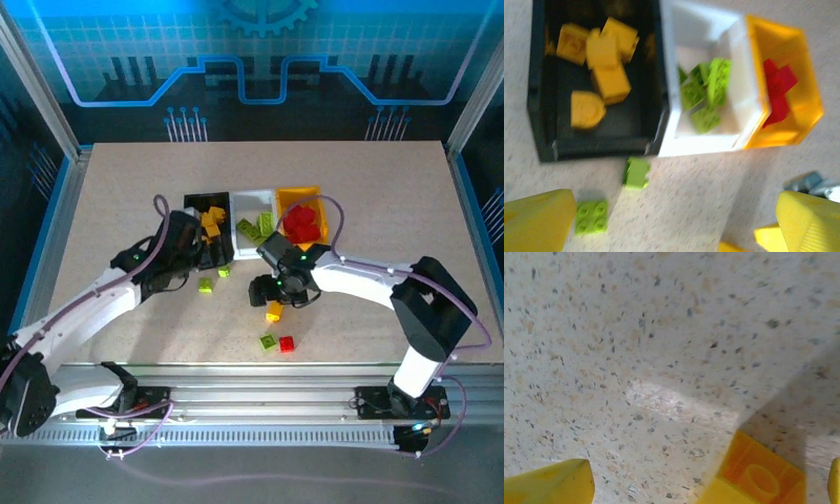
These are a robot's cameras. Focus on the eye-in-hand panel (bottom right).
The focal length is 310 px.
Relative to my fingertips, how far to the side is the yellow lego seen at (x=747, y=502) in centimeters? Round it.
1 cm to the right

